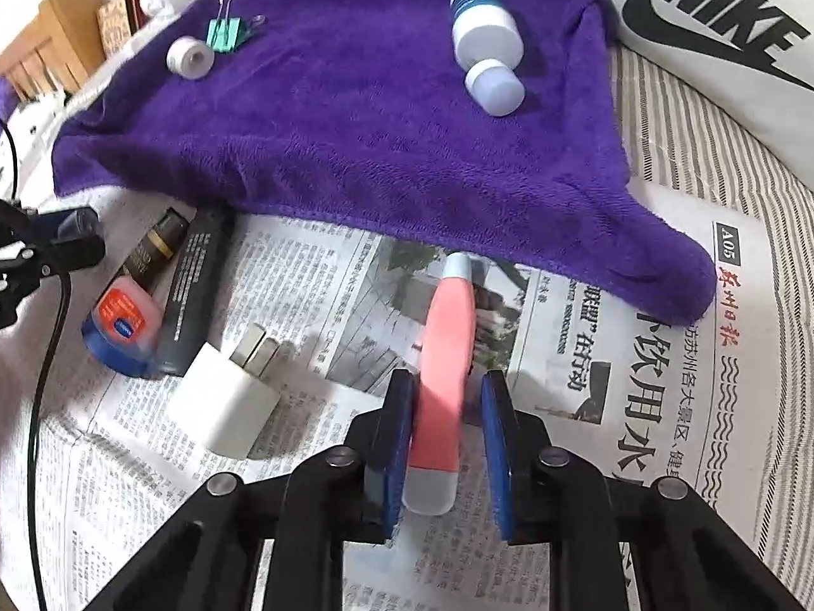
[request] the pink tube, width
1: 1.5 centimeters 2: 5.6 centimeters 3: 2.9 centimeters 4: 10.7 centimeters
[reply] 1
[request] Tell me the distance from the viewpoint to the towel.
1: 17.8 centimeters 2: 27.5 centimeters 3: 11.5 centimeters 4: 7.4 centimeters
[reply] 1
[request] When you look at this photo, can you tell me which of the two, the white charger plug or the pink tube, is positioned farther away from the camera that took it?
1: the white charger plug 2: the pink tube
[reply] 2
